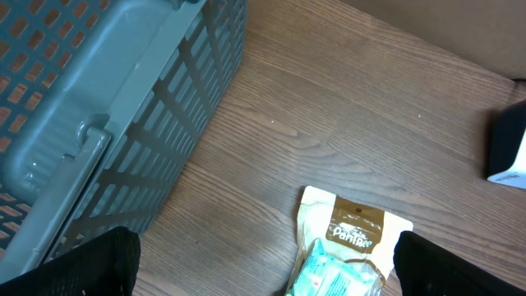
range to the grey plastic basket at (119, 66) from gripper tips: 43.8 centimetres
range to the beige snack pouch at (349, 231) from gripper tips: 29.4 centimetres
